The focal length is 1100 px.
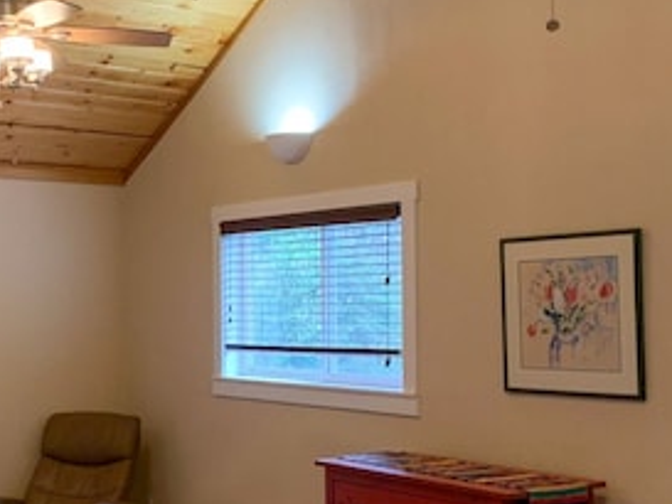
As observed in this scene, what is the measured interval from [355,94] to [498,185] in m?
0.93

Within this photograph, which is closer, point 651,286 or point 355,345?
point 651,286

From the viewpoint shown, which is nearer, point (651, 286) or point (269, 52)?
point (651, 286)

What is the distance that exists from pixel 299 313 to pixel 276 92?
1055mm

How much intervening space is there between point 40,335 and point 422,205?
260 cm

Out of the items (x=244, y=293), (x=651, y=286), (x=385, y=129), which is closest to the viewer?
(x=651, y=286)

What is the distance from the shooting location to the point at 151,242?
6.20 meters

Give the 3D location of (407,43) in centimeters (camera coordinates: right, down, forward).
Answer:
(28, -85, 459)

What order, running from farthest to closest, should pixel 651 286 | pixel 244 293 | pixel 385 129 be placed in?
pixel 244 293
pixel 385 129
pixel 651 286

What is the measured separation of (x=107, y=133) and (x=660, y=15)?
319cm

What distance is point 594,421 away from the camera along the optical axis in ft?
12.6

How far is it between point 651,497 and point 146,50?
3067mm

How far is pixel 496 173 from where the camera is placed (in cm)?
420

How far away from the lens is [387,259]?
4725 millimetres

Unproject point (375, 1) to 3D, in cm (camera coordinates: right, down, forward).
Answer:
(16, -105, 473)

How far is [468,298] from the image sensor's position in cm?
429

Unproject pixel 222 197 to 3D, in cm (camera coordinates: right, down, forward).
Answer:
(-58, -28, 564)

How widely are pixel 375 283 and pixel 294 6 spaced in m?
1.37

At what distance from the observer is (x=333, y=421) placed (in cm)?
490

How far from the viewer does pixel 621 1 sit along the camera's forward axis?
3.83 m

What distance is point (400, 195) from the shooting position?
15.0ft

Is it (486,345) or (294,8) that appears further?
(294,8)

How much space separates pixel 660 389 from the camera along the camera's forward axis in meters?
3.65
